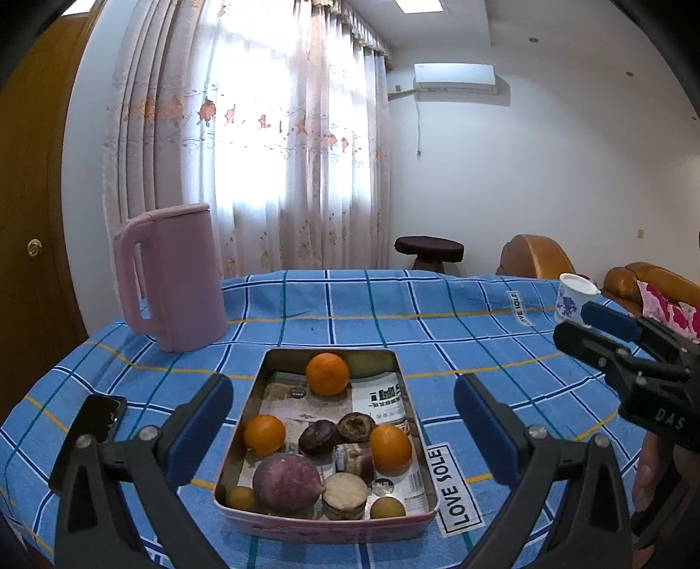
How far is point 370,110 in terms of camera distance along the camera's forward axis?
1884 mm

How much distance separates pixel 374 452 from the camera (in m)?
0.19

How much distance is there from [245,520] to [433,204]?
2693 mm

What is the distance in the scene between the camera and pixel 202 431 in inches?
3.14

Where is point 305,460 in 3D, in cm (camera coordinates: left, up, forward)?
(2.6, -11.5, 16.6)

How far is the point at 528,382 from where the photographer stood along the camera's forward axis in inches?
11.17

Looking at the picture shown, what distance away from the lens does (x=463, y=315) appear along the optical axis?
464 millimetres

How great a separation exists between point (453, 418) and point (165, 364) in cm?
38.0

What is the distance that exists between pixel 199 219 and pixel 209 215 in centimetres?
2.7

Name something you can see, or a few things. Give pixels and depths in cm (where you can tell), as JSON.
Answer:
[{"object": "pink metal tin", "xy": [326, 528], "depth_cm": 11.8}, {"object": "pink jug", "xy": [173, 280], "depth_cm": 32.3}, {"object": "black phone", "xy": [89, 430]}, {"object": "large purple fruit", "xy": [287, 482], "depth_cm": 14.0}]

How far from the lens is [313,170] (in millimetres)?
1471

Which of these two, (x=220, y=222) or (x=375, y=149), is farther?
(x=375, y=149)

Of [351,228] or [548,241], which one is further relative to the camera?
[351,228]

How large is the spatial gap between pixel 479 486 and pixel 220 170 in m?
1.23

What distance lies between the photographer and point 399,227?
260.6 cm

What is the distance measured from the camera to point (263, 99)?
1019mm

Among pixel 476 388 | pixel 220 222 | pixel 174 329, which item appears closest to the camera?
pixel 476 388

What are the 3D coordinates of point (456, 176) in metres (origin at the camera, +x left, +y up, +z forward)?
(-1.096, 1.176, 2.199)
